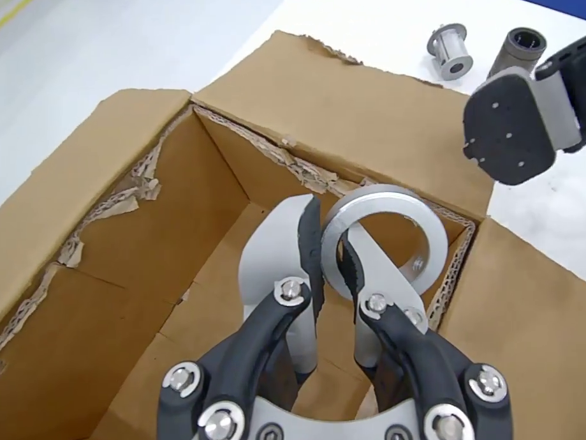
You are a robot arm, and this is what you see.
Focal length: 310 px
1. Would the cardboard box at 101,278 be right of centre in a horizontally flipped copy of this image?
Yes
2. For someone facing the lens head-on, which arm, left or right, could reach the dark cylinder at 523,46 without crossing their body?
Left
